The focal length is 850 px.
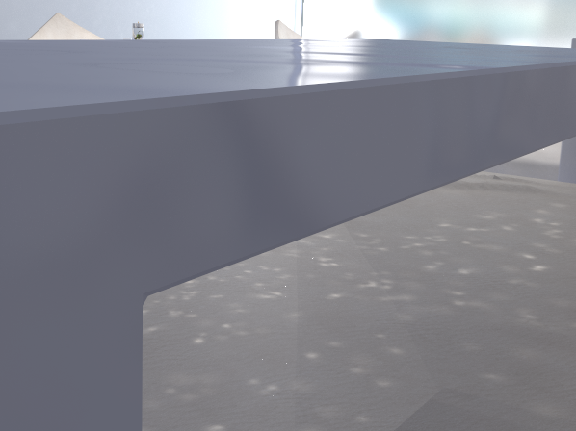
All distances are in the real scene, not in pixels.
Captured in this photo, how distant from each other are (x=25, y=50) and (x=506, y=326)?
0.73 meters

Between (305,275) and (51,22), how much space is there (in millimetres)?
4716

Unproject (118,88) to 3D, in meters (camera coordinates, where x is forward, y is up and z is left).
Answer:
(0.30, 0.04, 0.06)

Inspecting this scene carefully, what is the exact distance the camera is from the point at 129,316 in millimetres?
274

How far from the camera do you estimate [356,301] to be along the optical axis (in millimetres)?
1138

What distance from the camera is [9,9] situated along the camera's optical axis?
8887 millimetres

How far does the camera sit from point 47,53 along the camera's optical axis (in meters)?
0.53

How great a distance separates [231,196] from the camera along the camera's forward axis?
31 cm

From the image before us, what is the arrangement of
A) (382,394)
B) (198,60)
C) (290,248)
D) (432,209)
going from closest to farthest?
(198,60), (382,394), (290,248), (432,209)

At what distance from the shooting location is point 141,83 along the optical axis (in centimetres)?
33

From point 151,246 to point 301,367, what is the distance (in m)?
0.68

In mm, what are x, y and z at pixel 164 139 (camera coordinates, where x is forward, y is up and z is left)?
(276, 25, 40)

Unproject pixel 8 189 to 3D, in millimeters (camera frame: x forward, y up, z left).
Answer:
(225, 7, 74)

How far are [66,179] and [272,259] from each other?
1.07 m

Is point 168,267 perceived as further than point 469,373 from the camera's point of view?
No

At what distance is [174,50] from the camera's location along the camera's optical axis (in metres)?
0.63

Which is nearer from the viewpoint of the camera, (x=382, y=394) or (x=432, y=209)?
(x=382, y=394)

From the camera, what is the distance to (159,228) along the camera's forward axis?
0.28 meters

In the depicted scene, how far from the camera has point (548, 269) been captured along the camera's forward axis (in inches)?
52.8

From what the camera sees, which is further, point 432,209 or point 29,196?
point 432,209

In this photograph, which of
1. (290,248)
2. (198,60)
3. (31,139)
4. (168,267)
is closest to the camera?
(31,139)

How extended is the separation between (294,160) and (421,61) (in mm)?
290

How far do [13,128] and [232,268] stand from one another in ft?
3.36
